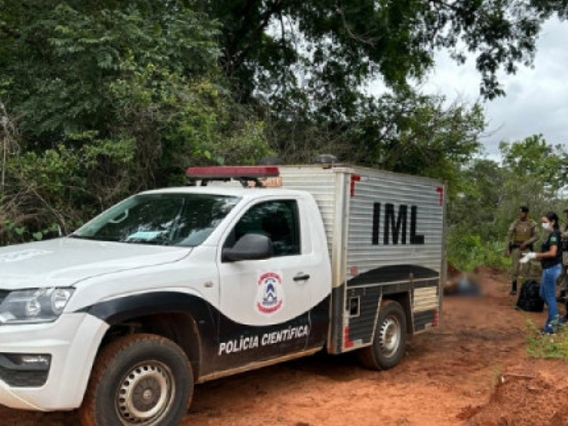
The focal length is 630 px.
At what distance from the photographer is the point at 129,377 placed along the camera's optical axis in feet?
14.3

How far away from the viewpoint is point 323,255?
599cm

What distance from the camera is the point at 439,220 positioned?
7963 mm

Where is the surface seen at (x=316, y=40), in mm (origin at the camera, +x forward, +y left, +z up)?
(15244, -800, 4122)

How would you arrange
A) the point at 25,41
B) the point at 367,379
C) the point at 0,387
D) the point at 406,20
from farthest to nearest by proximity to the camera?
the point at 406,20 > the point at 25,41 > the point at 367,379 > the point at 0,387

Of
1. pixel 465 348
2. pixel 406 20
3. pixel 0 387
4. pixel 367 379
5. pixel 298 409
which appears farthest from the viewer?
pixel 406 20

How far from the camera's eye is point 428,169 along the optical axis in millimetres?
15465

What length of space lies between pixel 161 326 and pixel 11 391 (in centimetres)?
113

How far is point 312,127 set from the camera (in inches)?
525

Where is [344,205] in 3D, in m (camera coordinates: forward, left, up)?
(6.20, -0.60, 0.08)

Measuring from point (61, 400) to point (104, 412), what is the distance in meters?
0.32

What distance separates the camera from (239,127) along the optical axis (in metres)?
10.5

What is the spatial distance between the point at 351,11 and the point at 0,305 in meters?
10.7

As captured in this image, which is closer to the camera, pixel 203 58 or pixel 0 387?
pixel 0 387

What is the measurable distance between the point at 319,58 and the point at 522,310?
769cm

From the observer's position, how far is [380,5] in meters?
14.4

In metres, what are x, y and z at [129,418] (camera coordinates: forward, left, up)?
(4.35, 1.05, -1.40)

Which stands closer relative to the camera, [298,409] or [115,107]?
[298,409]

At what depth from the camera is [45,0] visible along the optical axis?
32.2 ft

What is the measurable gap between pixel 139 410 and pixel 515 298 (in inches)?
402

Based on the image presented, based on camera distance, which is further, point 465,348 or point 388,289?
point 465,348

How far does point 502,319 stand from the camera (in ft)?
34.4

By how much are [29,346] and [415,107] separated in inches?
501
